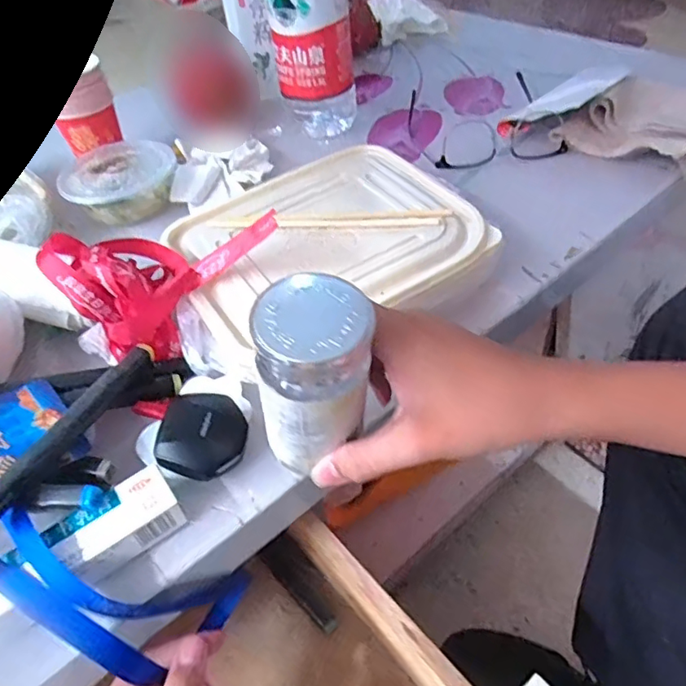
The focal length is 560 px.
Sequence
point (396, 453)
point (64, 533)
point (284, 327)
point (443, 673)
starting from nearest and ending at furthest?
1. point (284, 327)
2. point (396, 453)
3. point (64, 533)
4. point (443, 673)

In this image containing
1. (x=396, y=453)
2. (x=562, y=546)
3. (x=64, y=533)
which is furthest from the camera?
(x=562, y=546)

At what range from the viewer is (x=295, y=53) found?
1.845 feet

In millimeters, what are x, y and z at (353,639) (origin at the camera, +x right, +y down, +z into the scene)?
(8, 227, 429)

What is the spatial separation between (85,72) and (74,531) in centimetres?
45.4

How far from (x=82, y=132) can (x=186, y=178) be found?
0.13 m

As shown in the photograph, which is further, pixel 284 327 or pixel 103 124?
pixel 103 124

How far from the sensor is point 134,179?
53.1cm

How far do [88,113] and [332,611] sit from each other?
0.52m

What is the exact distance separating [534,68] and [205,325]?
600 mm

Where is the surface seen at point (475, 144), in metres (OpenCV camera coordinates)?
(0.131, -0.196, 0.552)

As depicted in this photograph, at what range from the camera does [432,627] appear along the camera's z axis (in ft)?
2.12

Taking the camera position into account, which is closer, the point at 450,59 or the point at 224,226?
the point at 224,226

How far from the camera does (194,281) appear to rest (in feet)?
1.35

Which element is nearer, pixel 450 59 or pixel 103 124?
pixel 103 124

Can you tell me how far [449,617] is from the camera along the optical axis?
659 mm

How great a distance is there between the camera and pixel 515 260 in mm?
462

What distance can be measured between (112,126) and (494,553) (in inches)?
26.80

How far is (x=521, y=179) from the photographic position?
0.54m

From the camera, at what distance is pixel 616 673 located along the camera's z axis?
479 millimetres

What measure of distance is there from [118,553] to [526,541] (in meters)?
0.58

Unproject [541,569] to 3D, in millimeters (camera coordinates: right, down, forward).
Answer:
(252, 287, 714)

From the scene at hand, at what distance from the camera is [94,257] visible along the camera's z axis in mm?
393
